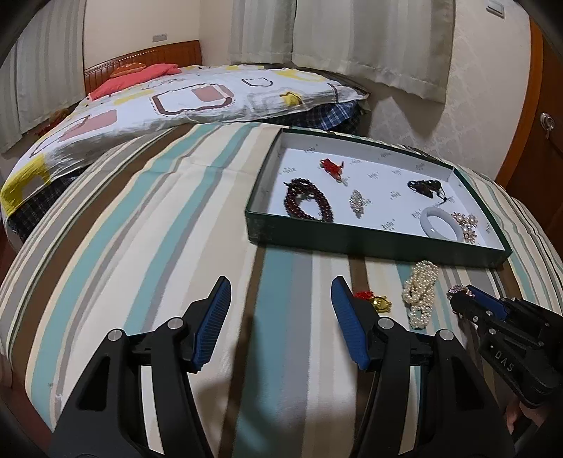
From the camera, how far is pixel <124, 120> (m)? 0.414 m
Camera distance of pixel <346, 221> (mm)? 221 mm
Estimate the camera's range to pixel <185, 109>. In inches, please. 19.4 in
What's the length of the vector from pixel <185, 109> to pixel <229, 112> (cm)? 13.3 cm
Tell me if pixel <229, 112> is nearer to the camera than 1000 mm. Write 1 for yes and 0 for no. 1
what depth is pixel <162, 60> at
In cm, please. 156.9 cm
